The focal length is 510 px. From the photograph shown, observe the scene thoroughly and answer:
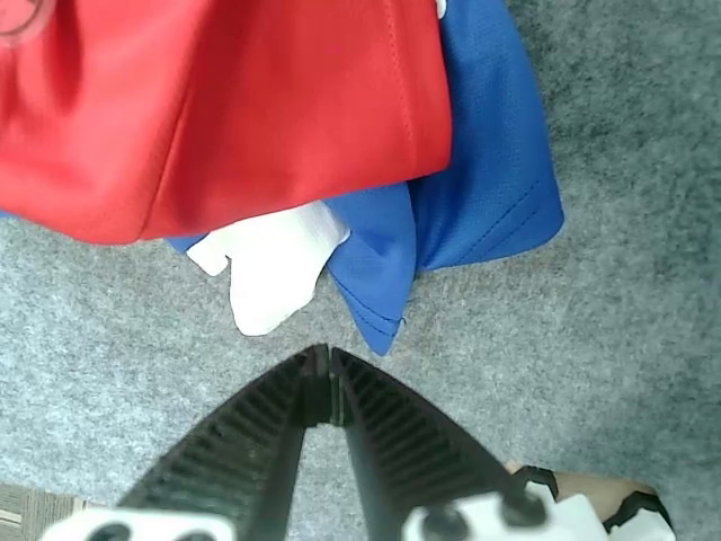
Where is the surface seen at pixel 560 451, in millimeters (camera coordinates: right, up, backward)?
(95, -84, -240)

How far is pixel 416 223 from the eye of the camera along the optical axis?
18.6 centimetres

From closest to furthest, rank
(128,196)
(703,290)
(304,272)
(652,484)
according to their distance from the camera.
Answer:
(128,196), (304,272), (703,290), (652,484)

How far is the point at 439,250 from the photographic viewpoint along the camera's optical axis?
0.628ft

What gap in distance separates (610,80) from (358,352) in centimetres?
15.4

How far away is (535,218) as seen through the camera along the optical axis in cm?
17.3

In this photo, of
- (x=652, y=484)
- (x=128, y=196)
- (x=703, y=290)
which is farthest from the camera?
(x=652, y=484)

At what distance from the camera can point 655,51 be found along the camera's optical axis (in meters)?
0.194

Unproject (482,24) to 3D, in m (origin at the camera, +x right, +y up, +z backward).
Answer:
(0.040, 0.079, -0.163)

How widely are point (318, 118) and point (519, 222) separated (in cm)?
7.9

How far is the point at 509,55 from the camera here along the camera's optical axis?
0.164m

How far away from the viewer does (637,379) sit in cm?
23.0

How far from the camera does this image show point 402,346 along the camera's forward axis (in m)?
0.236

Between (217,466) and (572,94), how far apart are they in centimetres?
18.8

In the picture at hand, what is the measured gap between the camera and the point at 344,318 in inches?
9.22

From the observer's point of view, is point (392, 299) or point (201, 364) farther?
point (201, 364)

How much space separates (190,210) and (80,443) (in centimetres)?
20.3

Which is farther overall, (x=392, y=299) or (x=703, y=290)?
(x=703, y=290)

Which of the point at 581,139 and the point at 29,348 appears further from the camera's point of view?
the point at 29,348

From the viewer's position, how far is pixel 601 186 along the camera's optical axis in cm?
20.9

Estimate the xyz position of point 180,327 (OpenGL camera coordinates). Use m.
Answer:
(-0.084, -0.026, -0.242)

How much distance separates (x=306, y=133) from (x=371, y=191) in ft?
0.109

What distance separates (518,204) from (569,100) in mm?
60
